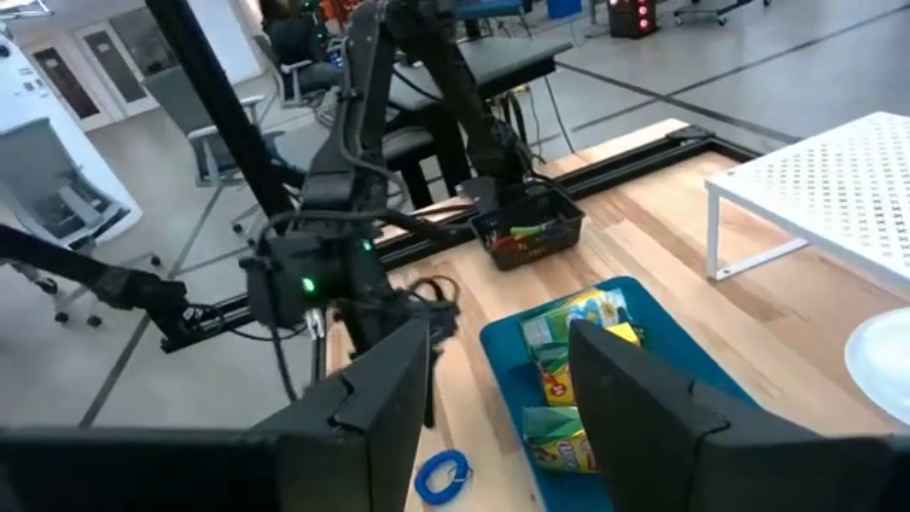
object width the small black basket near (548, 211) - 0.157 meters.
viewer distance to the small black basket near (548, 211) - 0.775 meters.
